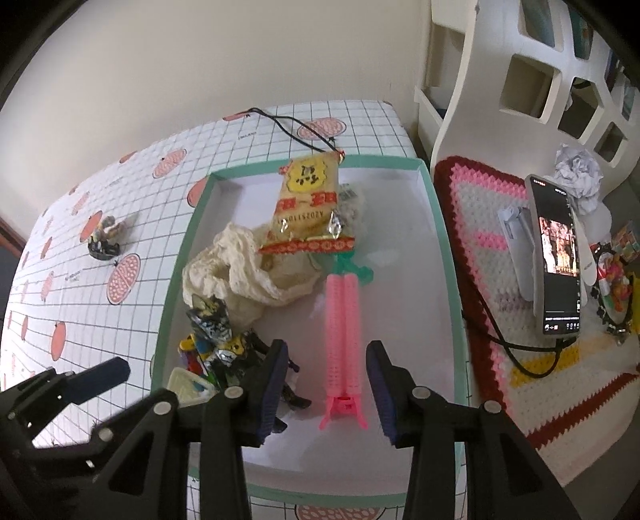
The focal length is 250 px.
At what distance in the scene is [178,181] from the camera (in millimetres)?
291

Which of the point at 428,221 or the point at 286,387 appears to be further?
the point at 428,221

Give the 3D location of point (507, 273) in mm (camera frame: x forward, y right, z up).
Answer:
(204, 189, 9)

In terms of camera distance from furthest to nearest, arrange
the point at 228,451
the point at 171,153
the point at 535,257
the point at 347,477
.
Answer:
the point at 171,153 > the point at 535,257 > the point at 347,477 > the point at 228,451

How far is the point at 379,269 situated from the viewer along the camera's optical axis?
198 mm

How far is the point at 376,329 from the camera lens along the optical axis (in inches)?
7.10

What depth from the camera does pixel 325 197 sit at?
138 mm

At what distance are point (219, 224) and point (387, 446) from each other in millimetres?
256

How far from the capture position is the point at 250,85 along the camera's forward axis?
346mm

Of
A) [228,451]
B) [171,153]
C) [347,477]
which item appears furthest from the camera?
[171,153]

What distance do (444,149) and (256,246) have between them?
0.707ft

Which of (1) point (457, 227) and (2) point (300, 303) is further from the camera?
(1) point (457, 227)

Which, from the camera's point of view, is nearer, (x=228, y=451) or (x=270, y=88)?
(x=228, y=451)

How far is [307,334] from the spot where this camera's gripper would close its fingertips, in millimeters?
56

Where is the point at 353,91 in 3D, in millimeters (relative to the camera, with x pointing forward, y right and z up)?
(373, 57, 372)

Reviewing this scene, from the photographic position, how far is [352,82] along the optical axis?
355 mm

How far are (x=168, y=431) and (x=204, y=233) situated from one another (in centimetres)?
21.1

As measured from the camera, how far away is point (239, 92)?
35.4 centimetres

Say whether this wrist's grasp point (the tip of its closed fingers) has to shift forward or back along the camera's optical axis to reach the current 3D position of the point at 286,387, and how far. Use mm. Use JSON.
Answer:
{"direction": "forward", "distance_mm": 24}

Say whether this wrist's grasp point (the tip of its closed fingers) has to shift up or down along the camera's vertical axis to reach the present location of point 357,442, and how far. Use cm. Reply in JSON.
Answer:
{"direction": "down", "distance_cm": 7.9}

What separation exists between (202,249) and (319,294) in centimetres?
12.8

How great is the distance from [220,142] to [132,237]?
0.198 metres

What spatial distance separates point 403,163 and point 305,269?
150 mm

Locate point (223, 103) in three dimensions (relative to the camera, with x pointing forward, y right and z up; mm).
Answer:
(367, -204, 359)

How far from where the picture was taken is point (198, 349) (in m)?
0.150

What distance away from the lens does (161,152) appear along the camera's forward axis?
1.125 feet

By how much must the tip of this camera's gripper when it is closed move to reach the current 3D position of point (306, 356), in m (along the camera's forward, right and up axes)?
(0.048, -0.015, -0.019)
